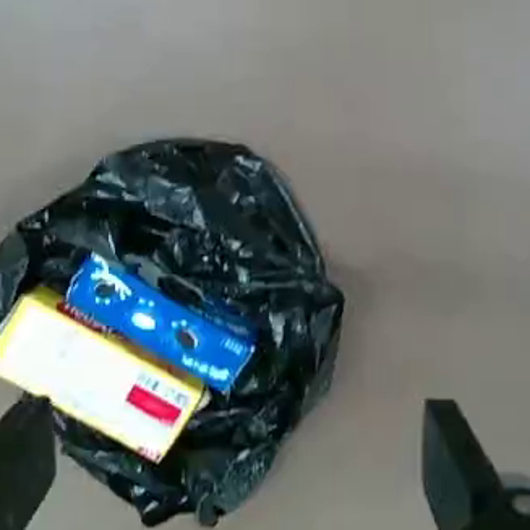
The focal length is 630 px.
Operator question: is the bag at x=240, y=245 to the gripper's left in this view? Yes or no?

Yes

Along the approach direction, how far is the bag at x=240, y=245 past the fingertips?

369 mm from the fingertips.

